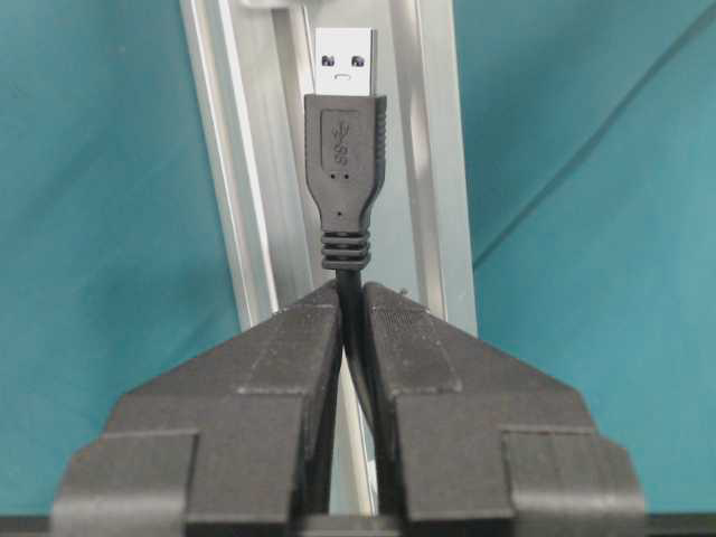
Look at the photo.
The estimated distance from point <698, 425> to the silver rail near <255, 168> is 247 mm.
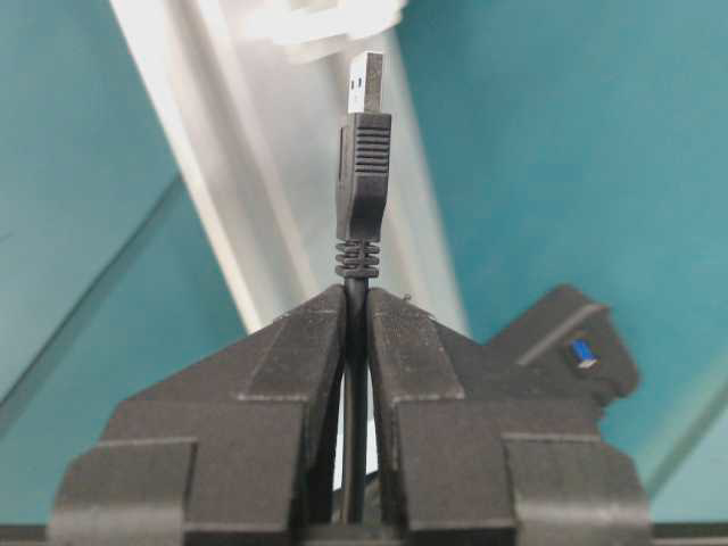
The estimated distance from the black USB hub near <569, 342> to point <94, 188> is 157 mm.
